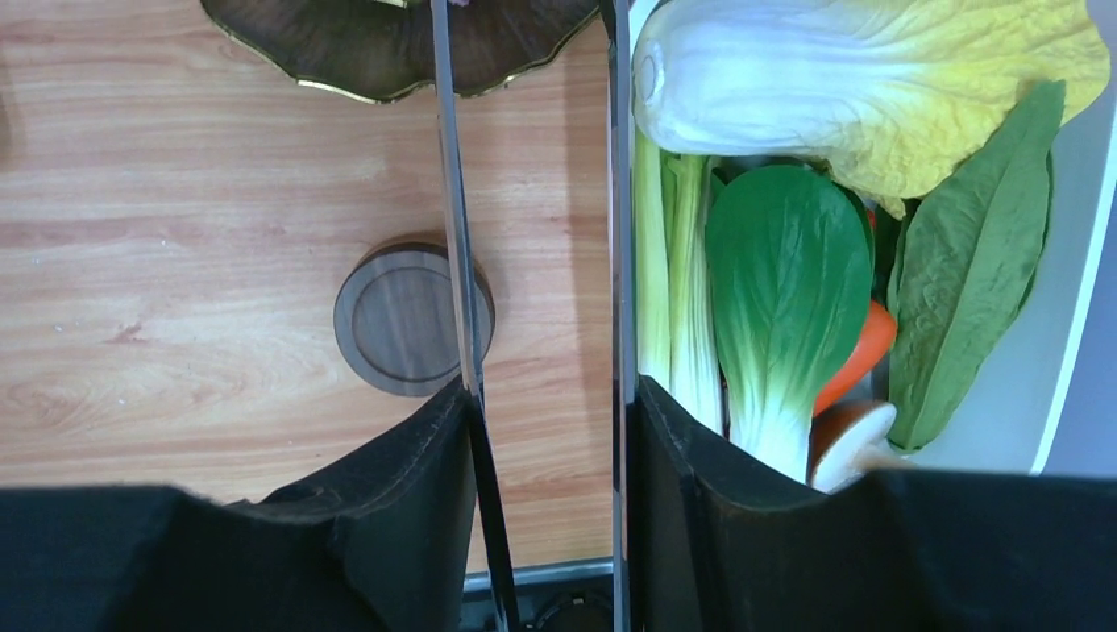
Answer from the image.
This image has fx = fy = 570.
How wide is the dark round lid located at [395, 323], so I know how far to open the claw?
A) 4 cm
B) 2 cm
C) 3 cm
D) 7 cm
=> D) 7 cm
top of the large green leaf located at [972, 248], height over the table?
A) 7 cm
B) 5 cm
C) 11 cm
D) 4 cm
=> C) 11 cm
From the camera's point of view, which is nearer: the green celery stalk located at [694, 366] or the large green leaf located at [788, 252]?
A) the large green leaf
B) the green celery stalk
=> A) the large green leaf
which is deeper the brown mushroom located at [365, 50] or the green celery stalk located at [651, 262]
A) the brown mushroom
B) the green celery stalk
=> B) the green celery stalk
